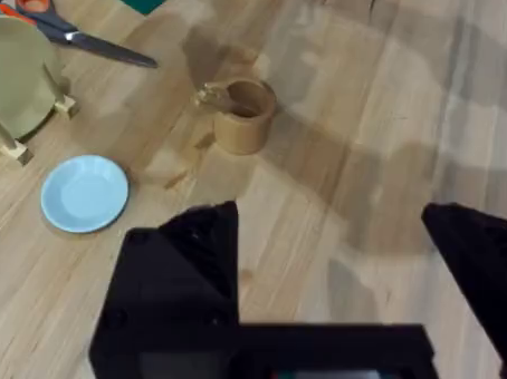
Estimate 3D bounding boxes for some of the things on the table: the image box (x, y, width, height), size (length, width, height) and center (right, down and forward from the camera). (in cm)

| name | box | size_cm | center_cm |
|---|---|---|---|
| brown wooden mug | [197, 78, 80, 77] | [7.2, 5.9, 5.7] | [-1.8, -7.0, 40.4] |

